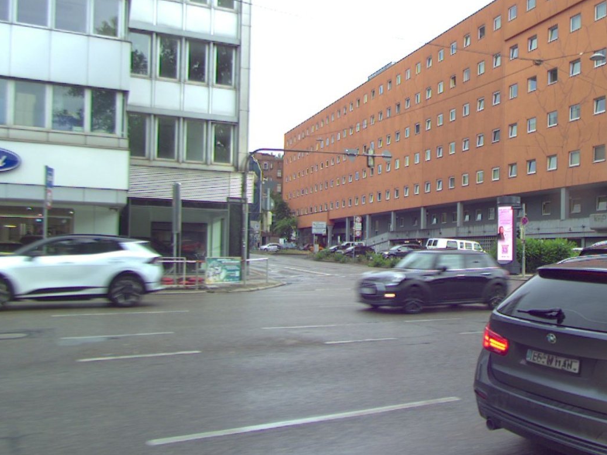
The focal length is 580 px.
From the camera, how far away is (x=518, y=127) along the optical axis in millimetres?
56750

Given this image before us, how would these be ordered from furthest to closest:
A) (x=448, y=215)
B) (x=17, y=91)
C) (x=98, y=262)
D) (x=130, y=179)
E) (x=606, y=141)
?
(x=448, y=215), (x=606, y=141), (x=130, y=179), (x=17, y=91), (x=98, y=262)

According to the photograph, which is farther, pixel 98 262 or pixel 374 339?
pixel 98 262

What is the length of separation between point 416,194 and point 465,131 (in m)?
12.6

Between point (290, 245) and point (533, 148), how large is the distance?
117 feet

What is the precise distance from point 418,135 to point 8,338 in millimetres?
71318

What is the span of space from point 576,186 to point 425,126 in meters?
24.8

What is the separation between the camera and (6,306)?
12.7m

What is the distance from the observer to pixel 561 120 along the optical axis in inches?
2022

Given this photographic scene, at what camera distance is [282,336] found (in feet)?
27.8

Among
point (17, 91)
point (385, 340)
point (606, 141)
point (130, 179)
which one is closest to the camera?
point (385, 340)

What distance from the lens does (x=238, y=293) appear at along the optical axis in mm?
17016

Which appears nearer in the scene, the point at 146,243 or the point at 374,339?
the point at 374,339

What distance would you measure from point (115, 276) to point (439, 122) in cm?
6245

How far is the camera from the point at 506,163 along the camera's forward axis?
192 ft

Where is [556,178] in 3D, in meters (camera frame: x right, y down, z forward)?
(23.32, -4.34, 51.54)

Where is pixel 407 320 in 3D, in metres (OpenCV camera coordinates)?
(1.99, 1.70, 10.79)

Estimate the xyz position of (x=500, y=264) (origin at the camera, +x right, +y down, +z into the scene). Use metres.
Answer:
(1.21, 0.22, 3.44)

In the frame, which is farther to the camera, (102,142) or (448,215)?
(448,215)

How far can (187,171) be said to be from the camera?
2611cm

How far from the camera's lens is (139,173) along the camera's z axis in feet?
83.6

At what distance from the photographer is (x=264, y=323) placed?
10022 millimetres

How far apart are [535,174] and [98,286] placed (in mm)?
49253
